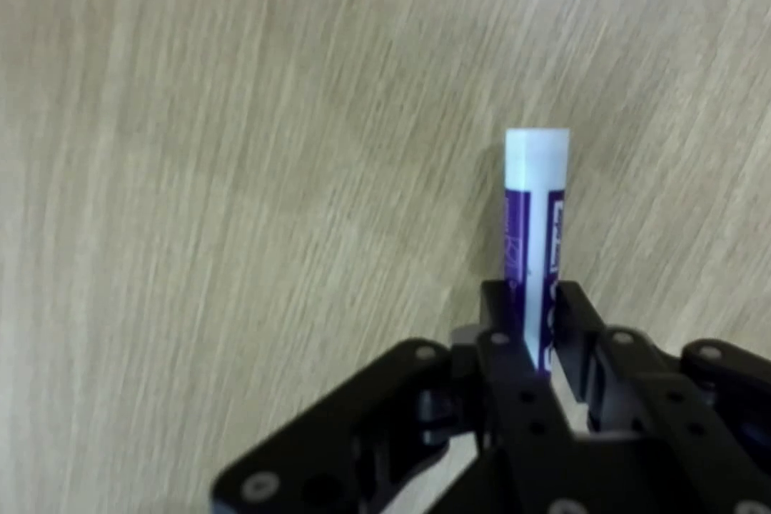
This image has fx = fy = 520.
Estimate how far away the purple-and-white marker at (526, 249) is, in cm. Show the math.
Real span ≈ 1.6 cm
Edges: (504, 248), (559, 251)
Span in pixels = √((559 - 504)² + (251 - 248)²) = 55 px
Distance from the camera = focal length × real span / span in pixels = 520 × 1.6 / 55 = 15.1 cm
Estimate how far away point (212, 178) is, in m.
0.170
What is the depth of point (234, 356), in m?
0.189
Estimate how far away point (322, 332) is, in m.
0.188
